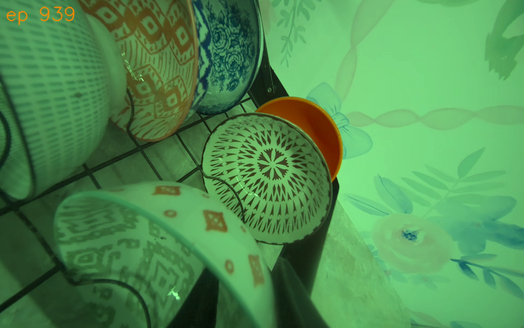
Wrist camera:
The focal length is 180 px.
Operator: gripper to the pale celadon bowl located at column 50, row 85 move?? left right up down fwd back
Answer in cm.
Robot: Left: 6.5 cm; up: 8.2 cm; forward: 0.5 cm.
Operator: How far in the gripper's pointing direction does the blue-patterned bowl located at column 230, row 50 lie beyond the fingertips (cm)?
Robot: Around 17.2 cm.
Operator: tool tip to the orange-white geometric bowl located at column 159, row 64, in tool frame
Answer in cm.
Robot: Left: 7.8 cm; up: 8.8 cm; forward: 12.4 cm.
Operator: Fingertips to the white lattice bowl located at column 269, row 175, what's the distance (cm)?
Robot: Around 11.3 cm.
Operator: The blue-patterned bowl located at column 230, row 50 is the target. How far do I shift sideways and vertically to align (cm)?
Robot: Left: 1.7 cm; up: 10.0 cm.
